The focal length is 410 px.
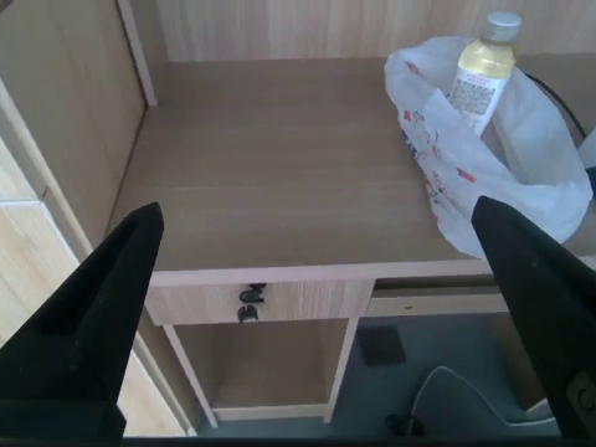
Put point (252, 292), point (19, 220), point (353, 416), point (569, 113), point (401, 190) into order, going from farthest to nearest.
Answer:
1. point (353, 416)
2. point (569, 113)
3. point (401, 190)
4. point (252, 292)
5. point (19, 220)

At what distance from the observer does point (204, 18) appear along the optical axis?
669 mm

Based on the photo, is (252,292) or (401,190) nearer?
(252,292)

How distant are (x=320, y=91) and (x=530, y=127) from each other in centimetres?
31.1

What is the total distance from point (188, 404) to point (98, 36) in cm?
69.9

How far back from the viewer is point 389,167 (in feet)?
1.833

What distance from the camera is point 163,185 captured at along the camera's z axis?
518 millimetres

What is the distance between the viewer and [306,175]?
1.770ft

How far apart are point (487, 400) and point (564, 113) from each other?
0.728 meters

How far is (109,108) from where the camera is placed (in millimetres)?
488

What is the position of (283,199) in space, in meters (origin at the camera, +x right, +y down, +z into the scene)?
(-0.018, -0.030, 0.510)

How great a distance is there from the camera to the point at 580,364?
86mm

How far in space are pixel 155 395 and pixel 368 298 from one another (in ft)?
1.394

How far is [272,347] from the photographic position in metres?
0.979

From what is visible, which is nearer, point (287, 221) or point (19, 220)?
point (19, 220)

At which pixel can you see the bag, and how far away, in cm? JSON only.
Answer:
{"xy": [486, 152], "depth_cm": 42.2}

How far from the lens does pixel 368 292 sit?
1.702ft

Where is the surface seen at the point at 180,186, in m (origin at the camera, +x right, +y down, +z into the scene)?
(-0.152, -0.047, 0.518)
